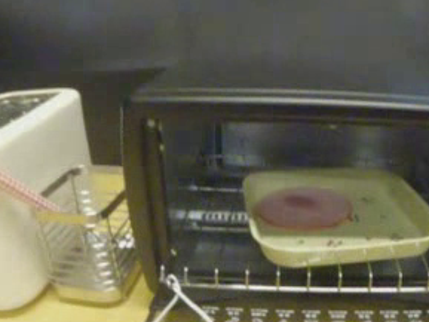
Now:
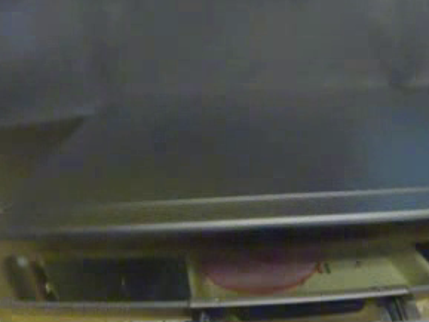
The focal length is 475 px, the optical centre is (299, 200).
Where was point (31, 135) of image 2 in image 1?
[111, 88]
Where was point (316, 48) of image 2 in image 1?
[359, 32]
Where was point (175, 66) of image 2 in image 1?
[242, 39]
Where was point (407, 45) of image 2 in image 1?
out of view
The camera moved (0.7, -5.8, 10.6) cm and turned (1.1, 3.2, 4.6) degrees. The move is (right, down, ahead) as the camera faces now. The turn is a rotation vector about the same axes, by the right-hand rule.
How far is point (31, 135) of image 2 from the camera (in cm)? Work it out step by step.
Same point in image 1: (111, 88)
Lens distortion: too large to triangulate
Depth by eye ≈ 50.9 cm
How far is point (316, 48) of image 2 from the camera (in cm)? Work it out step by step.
Same point in image 1: (359, 32)
Lens distortion: too large to triangulate
Depth by eye ≈ 50.9 cm
